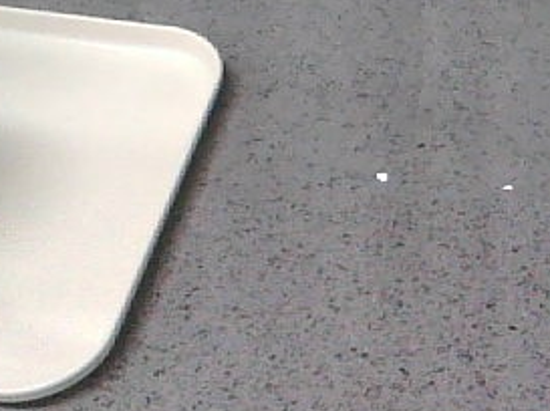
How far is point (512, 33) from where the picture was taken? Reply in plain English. Roughly 52.2 centimeters from the viewpoint.
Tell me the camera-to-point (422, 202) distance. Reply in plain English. 44.2 centimeters from the camera.
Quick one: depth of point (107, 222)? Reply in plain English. Roughly 44.5 centimeters from the viewpoint.
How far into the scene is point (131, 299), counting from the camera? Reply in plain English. Estimated at 41.6 centimeters.
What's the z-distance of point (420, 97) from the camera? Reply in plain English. About 49.1 centimeters.
